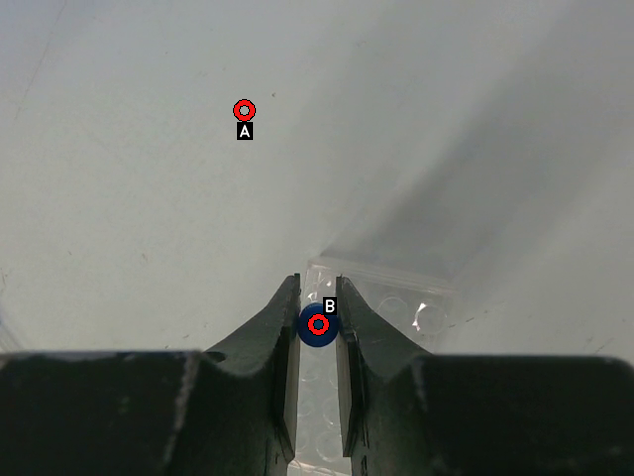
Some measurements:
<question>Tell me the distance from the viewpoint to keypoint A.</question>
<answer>236 mm</answer>
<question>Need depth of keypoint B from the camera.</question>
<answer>108 mm</answer>
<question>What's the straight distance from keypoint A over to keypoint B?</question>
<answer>170 mm</answer>
